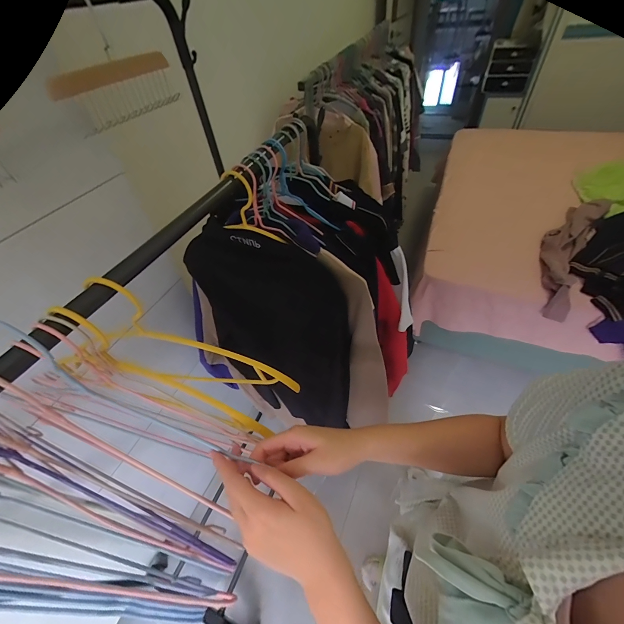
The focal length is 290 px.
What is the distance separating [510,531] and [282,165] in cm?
58.7

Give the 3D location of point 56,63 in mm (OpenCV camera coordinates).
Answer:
(-415, -403, 475)

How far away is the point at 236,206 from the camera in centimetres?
63.4

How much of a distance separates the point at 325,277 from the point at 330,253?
4.5 cm

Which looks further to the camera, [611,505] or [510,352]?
[510,352]

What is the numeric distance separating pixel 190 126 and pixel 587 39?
2.420 m

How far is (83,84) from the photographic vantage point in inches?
19.40

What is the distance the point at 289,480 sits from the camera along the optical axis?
275 millimetres

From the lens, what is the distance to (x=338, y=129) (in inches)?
47.43

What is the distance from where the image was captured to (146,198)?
2.300ft

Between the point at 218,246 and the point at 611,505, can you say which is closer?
the point at 611,505

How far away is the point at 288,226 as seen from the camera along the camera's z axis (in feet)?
1.764

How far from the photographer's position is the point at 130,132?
2.080 feet

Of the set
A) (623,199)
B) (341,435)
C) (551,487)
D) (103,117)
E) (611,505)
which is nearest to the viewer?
(611,505)

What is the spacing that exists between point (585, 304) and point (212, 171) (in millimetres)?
1325

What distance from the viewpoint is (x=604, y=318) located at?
3.424 ft

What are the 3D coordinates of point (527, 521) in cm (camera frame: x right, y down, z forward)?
(16.6, 16.1, 22.5)

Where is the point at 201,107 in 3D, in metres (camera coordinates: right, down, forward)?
(-0.268, -0.497, 0.710)

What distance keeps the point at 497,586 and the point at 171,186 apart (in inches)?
34.58

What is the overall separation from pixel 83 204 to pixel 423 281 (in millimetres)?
1187

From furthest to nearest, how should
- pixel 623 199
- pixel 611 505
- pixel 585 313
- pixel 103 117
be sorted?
pixel 623 199 → pixel 585 313 → pixel 103 117 → pixel 611 505

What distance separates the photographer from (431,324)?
146.6cm

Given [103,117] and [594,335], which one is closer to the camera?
[103,117]
